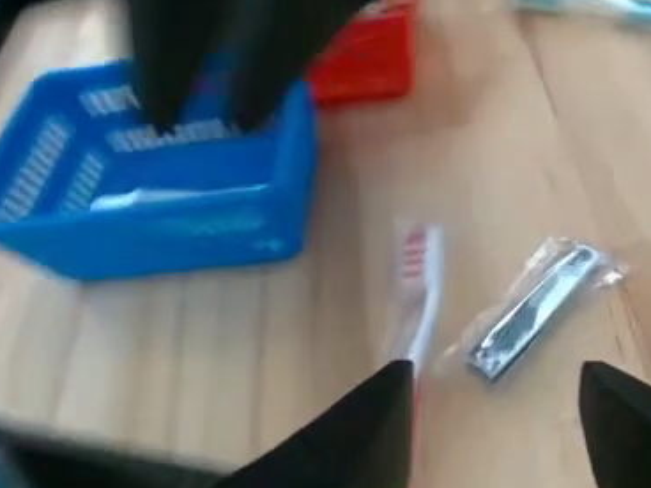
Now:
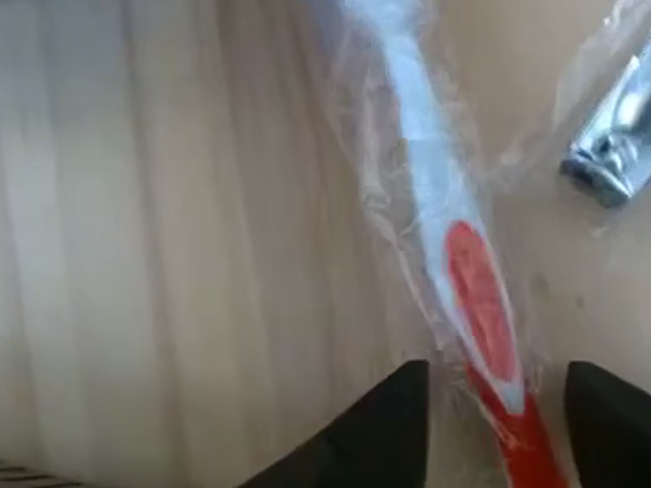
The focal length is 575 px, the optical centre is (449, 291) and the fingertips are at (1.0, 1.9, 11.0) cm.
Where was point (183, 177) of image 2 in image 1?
[279, 370]
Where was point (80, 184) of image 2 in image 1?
[221, 373]
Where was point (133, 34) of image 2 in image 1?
[265, 301]
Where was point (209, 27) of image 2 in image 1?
[306, 298]
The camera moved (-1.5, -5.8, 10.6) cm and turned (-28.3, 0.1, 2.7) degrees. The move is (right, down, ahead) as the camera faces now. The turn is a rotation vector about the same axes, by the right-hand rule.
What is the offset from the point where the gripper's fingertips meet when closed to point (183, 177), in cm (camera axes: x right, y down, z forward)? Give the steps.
Same point in image 1: (279, 370)
Lens distortion: small
Without the rotation = (279, 370) rotated by (28.3, -0.1, -2.7) degrees = (266, 85)
Parallax in y = 85 − 177 = -92 px
Pixels from centre = 85 − 291 = -206 px
Depth = (focal length × move down − pixels from centre × move ahead) ÷ parallax = (575 × (-5.8) − (-206) × 10.6) ÷ (-92) = (-3335 − (-2183.6)) ÷ (-92) = -1151.4 ÷ (-92) = 12.5 cm
Right of the camera = (x − centre x) × depth ÷ focal length = (183 − 449) × 12.5 ÷ 575 = -5.8 cm
Down from the camera = (y − centre y) × depth ÷ focal length = (177 − 291) × 12.5 ÷ 575 = -2.5 cm
From the fingertips = (right, down, depth) − fingertips = (-5.8, -2.5, 12.5) − (1.0, 1.9, 11.0) = (-6.8, -4.4, 1.5) cm
Between the fingers? no
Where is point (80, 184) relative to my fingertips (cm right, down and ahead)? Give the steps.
Same point in image 1: (221, 373)
Lens distortion: small
Without the rotation = (221, 373) rotated by (28.3, -0.1, -2.7) degrees = (206, 91)
Parallax in x = 206 − 80 = 126 px
Pixels from centre = 206 − 449 = -243 px
Depth = (focal length × move right − pixels from centre × move ahead) ÷ parallax = (575 × (-1.5) − (-243) × 10.6) ÷ 126 = (-862.5 − (-2575.8)) ÷ 126 = 1713.3 ÷ 126 = 13.6 cm
Right of the camera = (x − centre x) × depth ÷ focal length = (80 − 449) × 13.6 ÷ 575 = -8.7 cm
Down from the camera = (y − centre y) × depth ÷ focal length = (184 − 291) × 13.6 ÷ 575 = -2.5 cm
From the fingertips = (right, down, depth) − fingertips = (-8.7, -2.5, 13.6) − (1.0, 1.9, 11.0) = (-9.7, -4.4, 2.6) cm
Between the fingers? no
